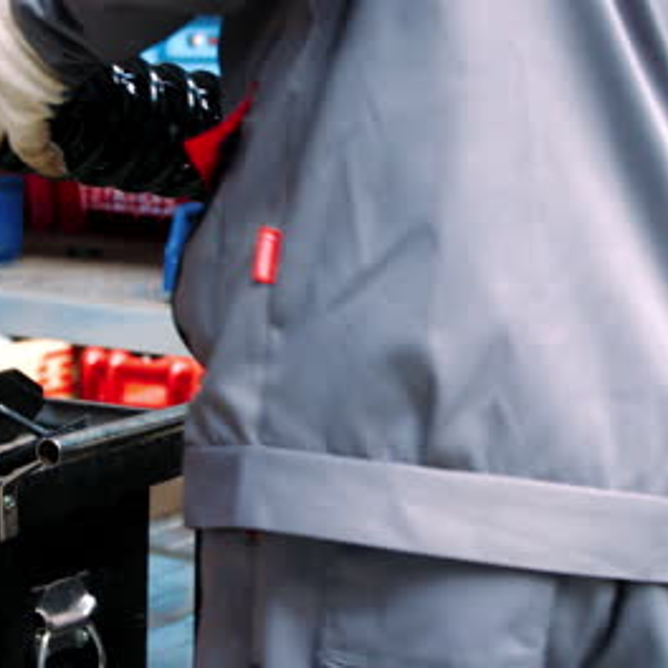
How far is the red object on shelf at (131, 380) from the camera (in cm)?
306.1
